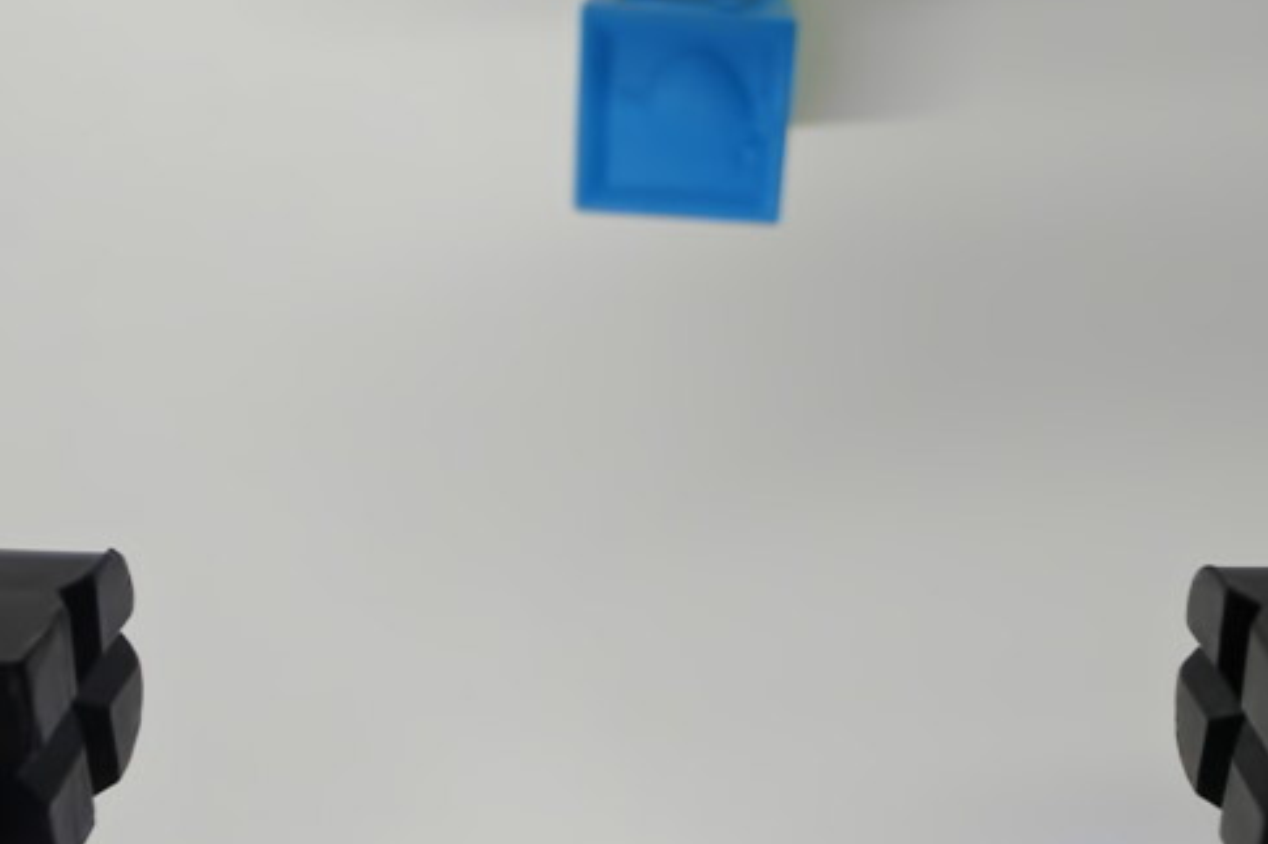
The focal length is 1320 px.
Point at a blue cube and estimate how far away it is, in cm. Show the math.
Position in the image: (686, 69)
Opposite edges: (582, 95), (788, 107)
Span in pixels = √((788 - 582)² + (107 - 95)²) = 206 px
Physical span ≈ 5.2 cm
Depth = focal length × physical span / span in pixels = 1320 × 5.2 / 206 = 33.3 cm
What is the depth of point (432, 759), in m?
0.517
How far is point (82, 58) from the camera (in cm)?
44.0
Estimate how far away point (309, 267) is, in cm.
45.9
